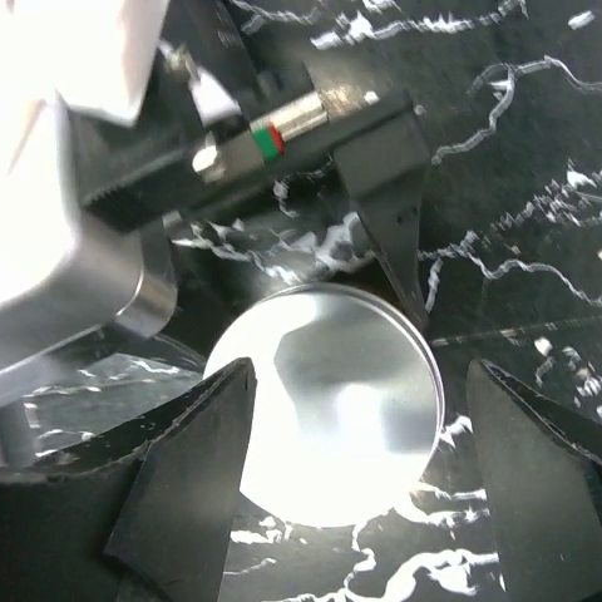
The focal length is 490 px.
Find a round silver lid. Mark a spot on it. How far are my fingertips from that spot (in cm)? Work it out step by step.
Where the fingertips would meet: at (360, 370), depth ≈ 14.9 cm
Round silver lid: at (349, 417), depth ≈ 16.5 cm
Ahead = object depth - fingertip depth = 16.5 - 14.9 = 1.6 cm
Right of the fingertips ≈ -0.4 cm
Down from the fingertips ≈ 1.8 cm
Distance = sqrt(ahead^2 + right^2 + down^2) = sqrt(1.6^2 + (-0.4)^2 + 1.8^2) = 2.4 cm
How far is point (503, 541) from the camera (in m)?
0.111
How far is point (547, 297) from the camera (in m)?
0.225
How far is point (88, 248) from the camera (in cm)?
6.0
